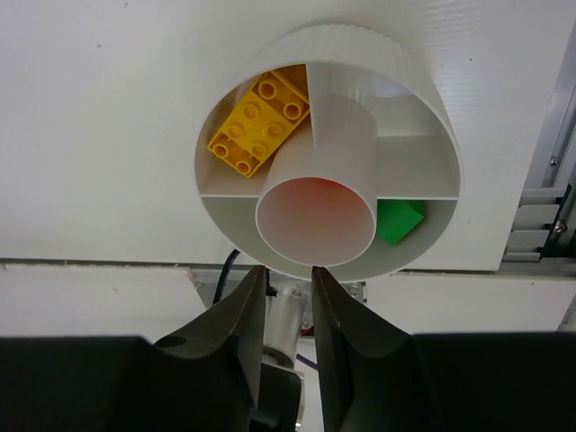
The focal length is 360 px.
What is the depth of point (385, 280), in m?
0.366
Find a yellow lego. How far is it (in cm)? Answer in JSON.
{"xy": [274, 105], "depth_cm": 18.6}
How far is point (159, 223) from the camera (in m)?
0.379
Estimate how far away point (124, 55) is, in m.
0.262
